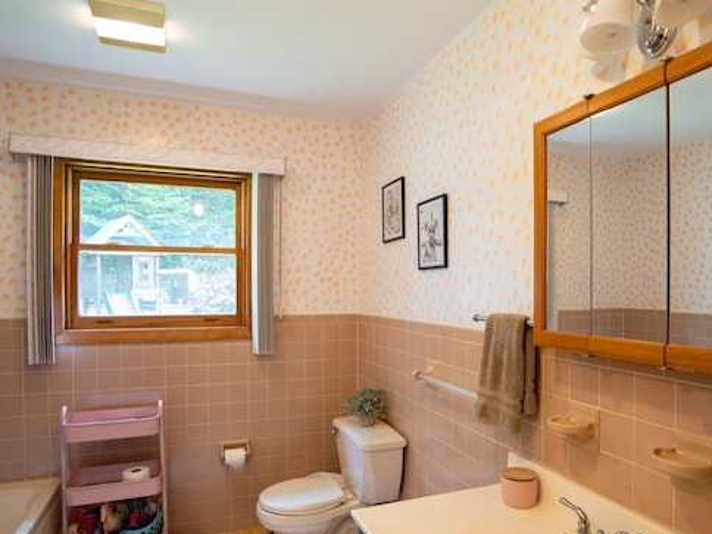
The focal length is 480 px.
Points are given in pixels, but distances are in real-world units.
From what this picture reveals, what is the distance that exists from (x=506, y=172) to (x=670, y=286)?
0.77m

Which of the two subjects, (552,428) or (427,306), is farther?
(427,306)

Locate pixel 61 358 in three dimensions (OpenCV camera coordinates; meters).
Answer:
(-1.54, 0.48, 2.60)

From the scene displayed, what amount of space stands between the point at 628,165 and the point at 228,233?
234cm

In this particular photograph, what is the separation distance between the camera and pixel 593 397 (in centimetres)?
126

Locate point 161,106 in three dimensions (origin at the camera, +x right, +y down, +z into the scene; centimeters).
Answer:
(-107, -88, 279)

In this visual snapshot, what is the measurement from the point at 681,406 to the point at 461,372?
96 centimetres

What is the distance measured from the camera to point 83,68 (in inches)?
98.2

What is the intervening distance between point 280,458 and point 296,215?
4.88 ft

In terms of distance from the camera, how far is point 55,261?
260cm

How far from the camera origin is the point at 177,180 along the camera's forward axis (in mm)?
2895

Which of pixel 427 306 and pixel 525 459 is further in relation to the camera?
pixel 427 306

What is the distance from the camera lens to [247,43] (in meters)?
2.19

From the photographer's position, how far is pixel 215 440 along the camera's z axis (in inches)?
110

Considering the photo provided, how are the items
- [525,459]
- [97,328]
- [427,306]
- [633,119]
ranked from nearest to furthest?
[633,119], [525,459], [427,306], [97,328]

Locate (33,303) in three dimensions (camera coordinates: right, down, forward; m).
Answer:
(-1.60, 0.19, 2.50)

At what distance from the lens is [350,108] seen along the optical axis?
2886 mm

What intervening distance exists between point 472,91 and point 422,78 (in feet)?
1.62

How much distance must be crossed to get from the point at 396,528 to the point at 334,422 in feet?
4.85

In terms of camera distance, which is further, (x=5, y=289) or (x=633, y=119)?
(x=5, y=289)

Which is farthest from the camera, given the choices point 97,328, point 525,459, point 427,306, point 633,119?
point 97,328

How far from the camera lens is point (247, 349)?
2.89 meters

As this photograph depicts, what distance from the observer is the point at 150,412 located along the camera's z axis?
8.63ft
